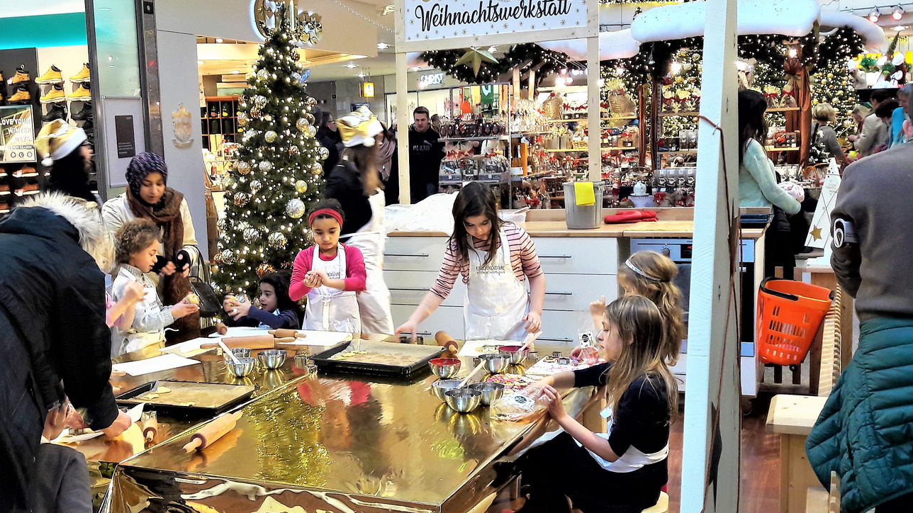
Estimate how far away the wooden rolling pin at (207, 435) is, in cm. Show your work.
Opposite edges: (184, 451), (238, 414)
Real span: about 18.8 cm
Apparent span = sqrt((238 - 184)^2 + (451 - 414)^2) = 65 px
Focal length: about 920 px
Depth = focal length * real span / apparent span = 920 * 18.8 / 65 = 266.1 cm
